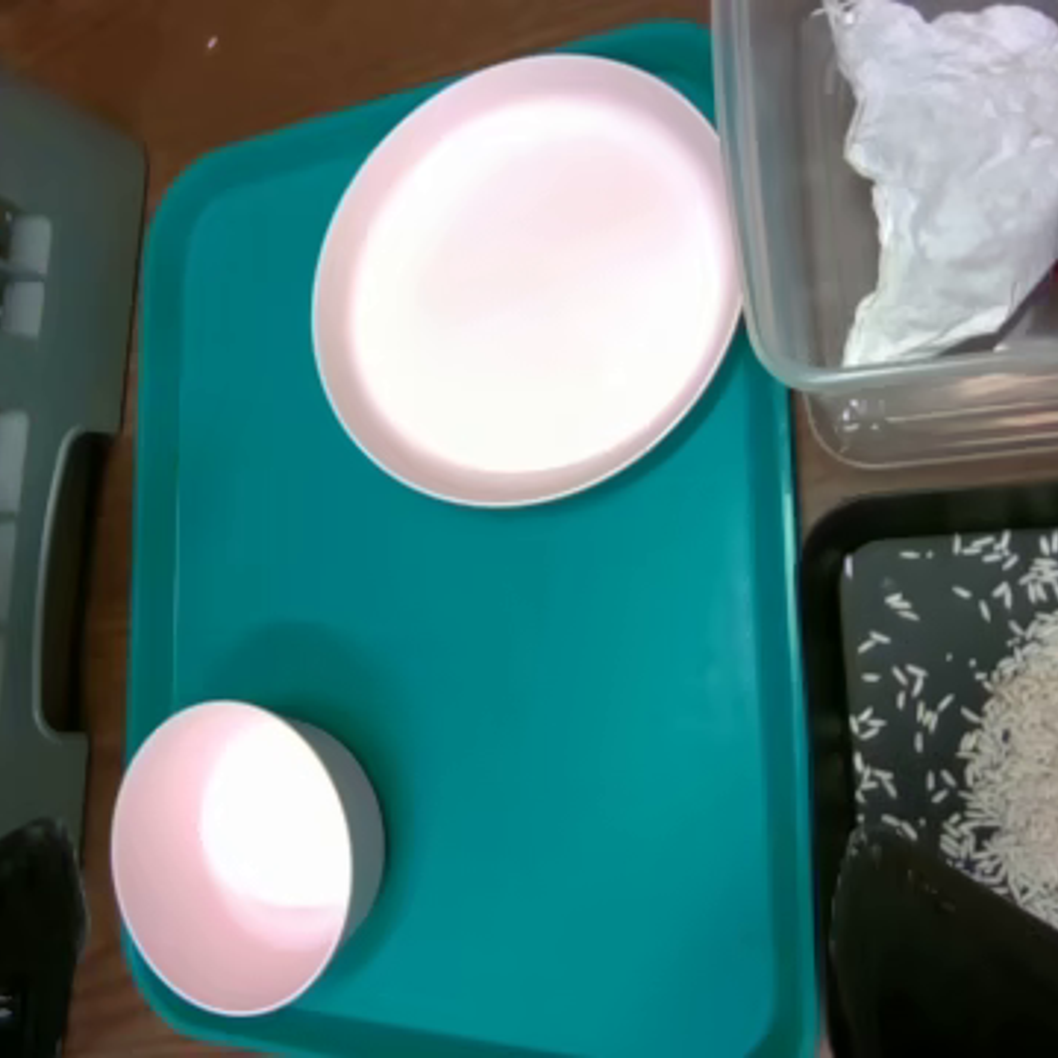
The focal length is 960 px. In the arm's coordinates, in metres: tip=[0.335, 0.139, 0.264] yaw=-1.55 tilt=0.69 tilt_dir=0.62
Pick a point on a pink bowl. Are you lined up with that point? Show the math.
Pink bowl: at (248, 818)
Going straight down, the gripper lands at: (774, 715)
Error right in the picture ≈ -0.223 m
Error up in the picture ≈ -0.053 m
Picture right, in the arm's axes = (cos(yaw), sin(yaw)) = (cos(-1.55), sin(-1.55)) = (0.021, -1.000)
Picture up, in the arm's axes = (-sin(yaw), cos(yaw)) = (1.000, 0.021)
Move = error right * picture right + error up * picture up = -0.223 * (0.021, -1.000) + (-0.053) * (1.000, 0.021) = (-0.058, 0.222) m
New position = tip + move = (0.335, 0.139) + (-0.058, 0.222) = (0.277, 0.361) m
Length of the move = sqrt((-0.058)^2 + 0.222^2) = 0.229 m
Lined up (within 0.02 m)? 0.229 >= 0.02, so no
